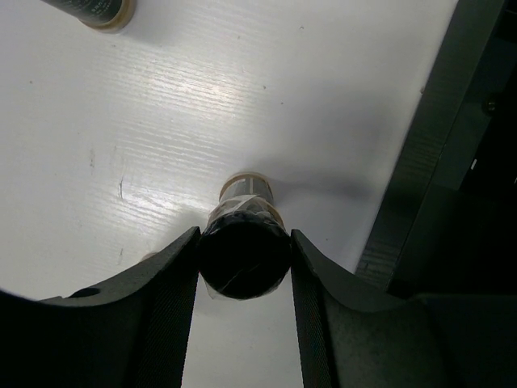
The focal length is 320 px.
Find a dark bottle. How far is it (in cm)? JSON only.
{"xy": [245, 262], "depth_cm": 13.4}
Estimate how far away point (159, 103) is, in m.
0.216
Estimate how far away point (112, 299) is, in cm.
6.7
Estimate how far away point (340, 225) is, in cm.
23.5
